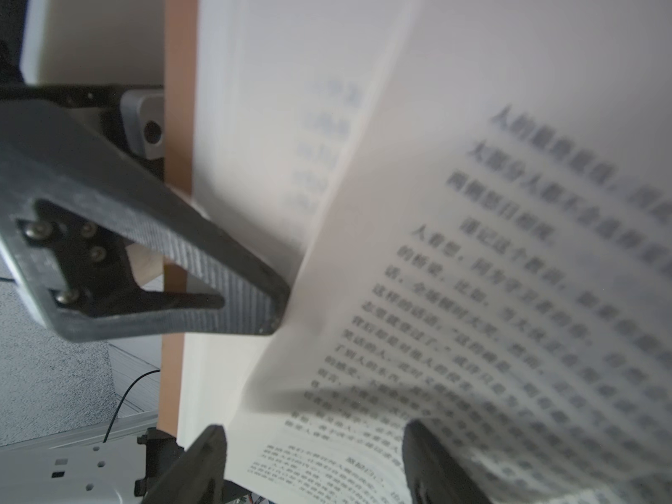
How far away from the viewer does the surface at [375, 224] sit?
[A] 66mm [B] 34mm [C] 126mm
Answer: [A]
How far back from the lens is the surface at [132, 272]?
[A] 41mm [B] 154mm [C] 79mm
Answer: [C]
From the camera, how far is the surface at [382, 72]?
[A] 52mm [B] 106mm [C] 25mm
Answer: [A]
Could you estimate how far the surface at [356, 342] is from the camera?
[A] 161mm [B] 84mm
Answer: [B]
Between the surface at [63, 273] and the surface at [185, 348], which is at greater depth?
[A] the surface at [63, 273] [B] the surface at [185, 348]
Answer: [B]
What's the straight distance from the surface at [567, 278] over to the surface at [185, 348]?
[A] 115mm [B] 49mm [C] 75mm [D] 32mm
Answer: [A]
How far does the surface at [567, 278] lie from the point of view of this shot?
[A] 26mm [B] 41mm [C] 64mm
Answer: [C]
